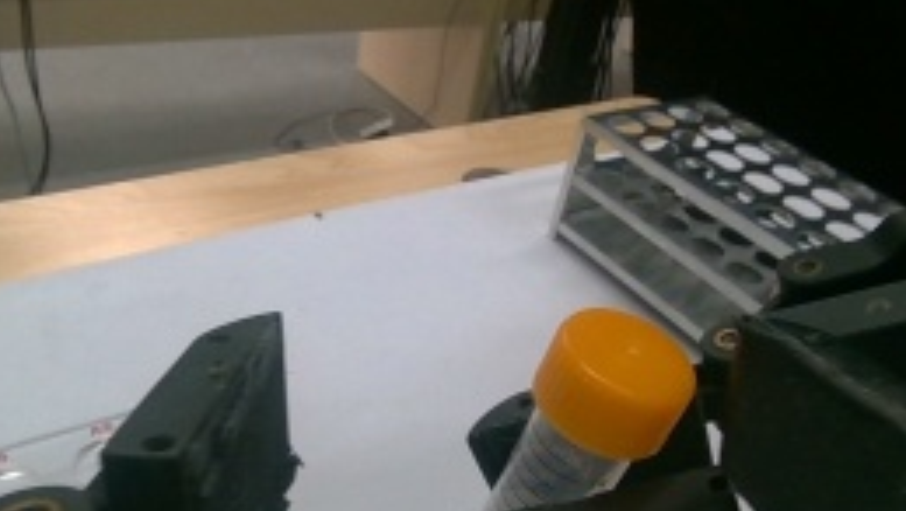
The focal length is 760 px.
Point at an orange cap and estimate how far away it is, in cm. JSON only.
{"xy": [613, 383], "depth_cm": 10.1}
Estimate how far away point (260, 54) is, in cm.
236.9
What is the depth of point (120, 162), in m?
1.767
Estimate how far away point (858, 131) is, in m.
1.083
